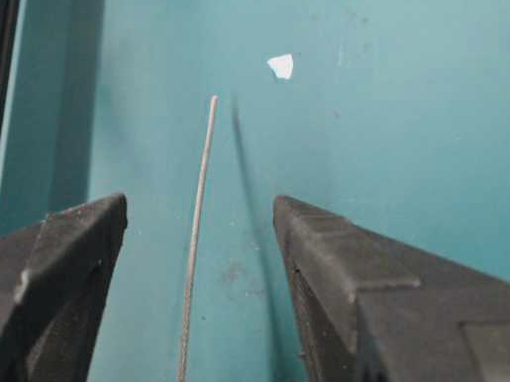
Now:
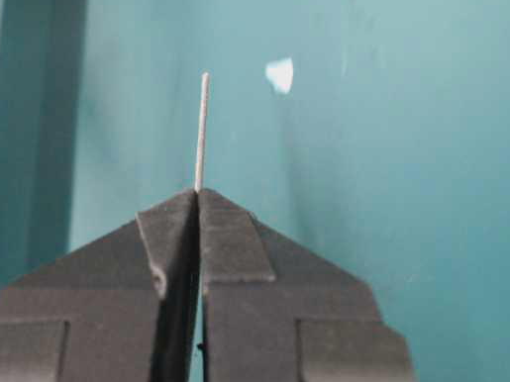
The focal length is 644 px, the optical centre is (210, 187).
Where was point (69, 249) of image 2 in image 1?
hidden
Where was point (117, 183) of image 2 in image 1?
[129, 164]
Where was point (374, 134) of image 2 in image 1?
[366, 119]
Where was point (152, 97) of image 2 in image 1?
[162, 87]
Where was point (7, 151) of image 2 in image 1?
[30, 135]
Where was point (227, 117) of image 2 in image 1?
[230, 104]
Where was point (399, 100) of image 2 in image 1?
[389, 89]
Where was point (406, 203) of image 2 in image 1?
[395, 182]
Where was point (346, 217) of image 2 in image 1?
[339, 194]
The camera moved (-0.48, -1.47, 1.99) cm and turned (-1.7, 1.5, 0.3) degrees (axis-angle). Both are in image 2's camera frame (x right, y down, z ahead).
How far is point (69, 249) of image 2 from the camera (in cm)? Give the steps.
In image 1: hidden, so can't triangulate
Depth by eye ≈ 21.8 cm
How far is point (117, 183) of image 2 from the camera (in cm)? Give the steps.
In image 1: (129, 164)
Lens distortion: small
With the camera's turn undone = (129, 164) rotated by (1.7, -1.5, -0.3) degrees = (112, 145)
Shift in y = 145 - 183 = -38 px
Pixels from centre = 145 - 187 = -42 px
Depth = (focal length * move down - pixels from centre * move ahead) / shift = (644 * (-1.47) - (-42) * 1.99) / (-38) = (-946.68 - (-83.58)) / (-38) = -863.1 / (-38) = 22.7 cm
